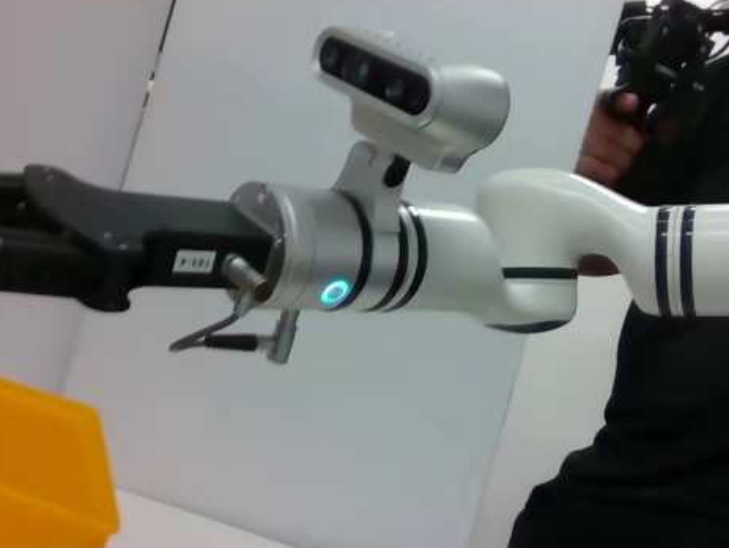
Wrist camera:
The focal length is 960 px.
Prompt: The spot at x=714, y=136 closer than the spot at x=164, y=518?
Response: No

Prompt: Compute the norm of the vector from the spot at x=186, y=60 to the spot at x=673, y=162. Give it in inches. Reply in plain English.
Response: The straight-line distance between the spot at x=186, y=60 and the spot at x=673, y=162 is 20 in.

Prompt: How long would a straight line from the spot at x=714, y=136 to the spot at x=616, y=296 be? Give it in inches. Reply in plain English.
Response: A straight line from the spot at x=714, y=136 to the spot at x=616, y=296 would be 57 in long.

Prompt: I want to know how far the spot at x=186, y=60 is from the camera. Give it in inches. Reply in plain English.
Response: Seen from the camera, the spot at x=186, y=60 lies at a depth of 35 in.

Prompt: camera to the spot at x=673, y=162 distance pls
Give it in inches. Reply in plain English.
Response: The z-distance from the camera to the spot at x=673, y=162 is 39 in.

